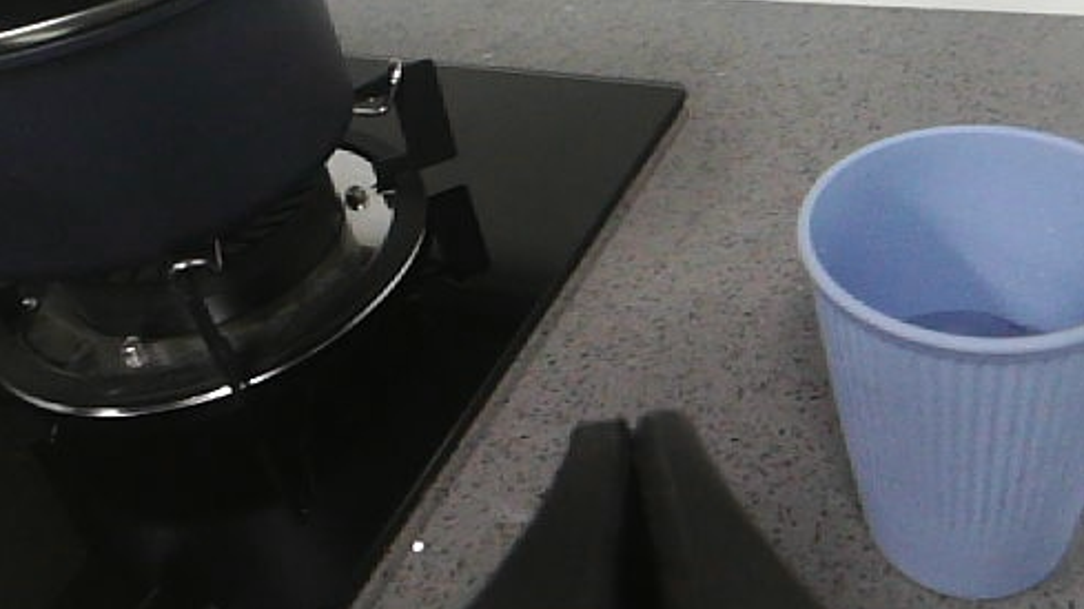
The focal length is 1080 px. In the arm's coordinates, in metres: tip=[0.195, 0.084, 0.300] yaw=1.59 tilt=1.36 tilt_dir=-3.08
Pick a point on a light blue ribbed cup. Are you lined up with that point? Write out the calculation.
Light blue ribbed cup: pixel (994, 264)
Where the gripper would land if lowered vertically: below the picture
Gap right in the picture ~ 0.079 m
Gap up in the picture ~ 0.158 m
Picture right, in the arm's axes = (cos(yaw), sin(yaw)) = (cos(1.59), sin(1.59)) = (-0.019, 1.000)
Picture up, in the arm's axes = (-sin(yaw), cos(yaw)) = (-1.000, -0.019)
Move = gap right * picture right + gap up * picture up = 0.079 * (-0.019, 1.000) + 0.158 * (-1.000, -0.019) = (-0.160, 0.076) m
Target = tip + move = (0.195, 0.084) + (-0.160, 0.076) = (0.035, 0.160) m
Length of the move = sqrt((-0.160)**2 + 0.076**2) = 0.177 m
Lined up (within 0.02 m)? 0.177 >= 0.02, so no
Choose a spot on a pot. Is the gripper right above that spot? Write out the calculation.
Pot: pixel (136, 71)
Where the gripper would land if lowered vertically: below the picture
Gap right in the picture ~ -0.151 m
Gap up in the picture ~ 0.207 m
Picture right, in the arm's axes = (cos(yaw), sin(yaw)) = (cos(1.59), sin(1.59)) = (-0.019, 1.000)
Picture up, in the arm's axes = (-sin(yaw), cos(yaw)) = (-1.000, -0.019)
Move = gap right * picture right + gap up * picture up = -0.151 * (-0.019, 1.000) + 0.207 * (-1.000, -0.019) = (-0.204, -0.155) m
Target = tip + move = (0.195, 0.084) + (-0.204, -0.155) = (-0.009, -0.071) m
Length of the move = sqrt((-0.204)**2 + (-0.155)**2) = 0.256 m
Lined up (within 0.02 m)? 0.256 >= 0.02, so no
